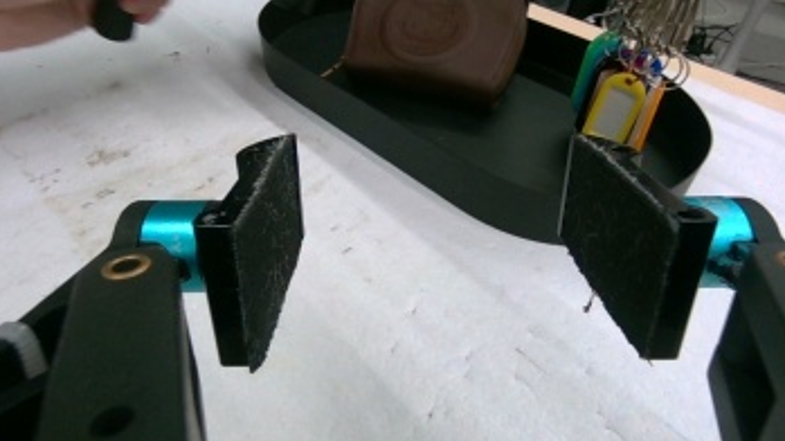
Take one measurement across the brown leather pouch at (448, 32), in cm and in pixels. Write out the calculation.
Physical size ~ 10.8 cm
Edge pixels: (354, 13), (521, 47)
Size in the image = sqrt((521 - 354)**2 + (47 - 13)**2) = 170 px
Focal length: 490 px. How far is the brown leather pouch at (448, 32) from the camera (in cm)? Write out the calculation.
Distance = focal length * physical size / size in the image = 490 * 10.8 / 170 = 31.1 cm
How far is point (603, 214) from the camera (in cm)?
9.3
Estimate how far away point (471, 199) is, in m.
0.233
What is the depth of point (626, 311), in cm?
8.6
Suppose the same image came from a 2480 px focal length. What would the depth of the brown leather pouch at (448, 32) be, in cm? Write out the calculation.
Distance = focal length * physical size / size in the image = 2480 * 10.8 / 170 = 157.6 cm
